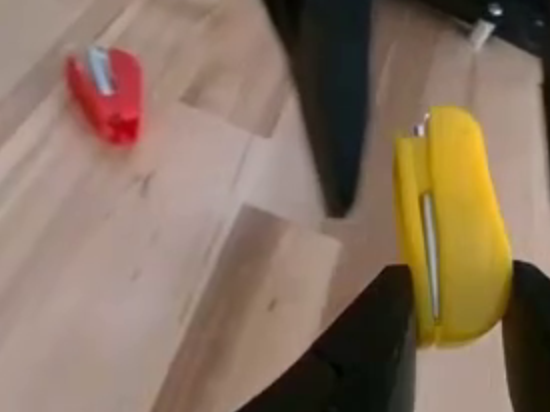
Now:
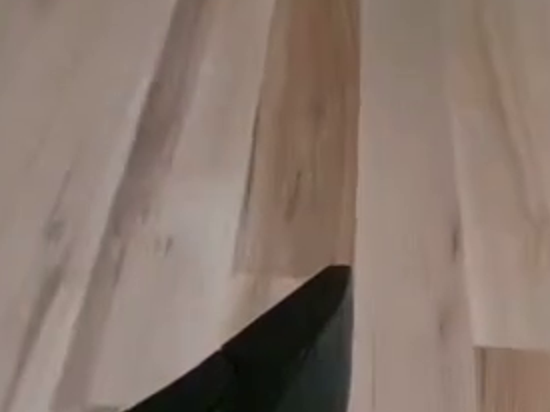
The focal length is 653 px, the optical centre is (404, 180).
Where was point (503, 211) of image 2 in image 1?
out of view
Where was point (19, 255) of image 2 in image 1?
out of view
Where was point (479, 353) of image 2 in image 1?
out of view
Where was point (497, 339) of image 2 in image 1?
out of view
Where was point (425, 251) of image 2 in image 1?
out of view
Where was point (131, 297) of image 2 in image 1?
out of view
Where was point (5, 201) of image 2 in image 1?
out of view
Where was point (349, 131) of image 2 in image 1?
out of view
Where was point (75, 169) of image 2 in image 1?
out of view
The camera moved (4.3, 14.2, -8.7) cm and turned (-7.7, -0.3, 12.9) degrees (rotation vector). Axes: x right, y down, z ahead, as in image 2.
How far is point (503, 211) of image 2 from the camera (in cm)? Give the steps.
Match in image 1: out of view, so can't triangulate
Estimated depth: about 27.8 cm
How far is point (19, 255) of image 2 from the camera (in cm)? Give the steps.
Match in image 1: out of view, so can't triangulate
Estimated depth: about 20.9 cm
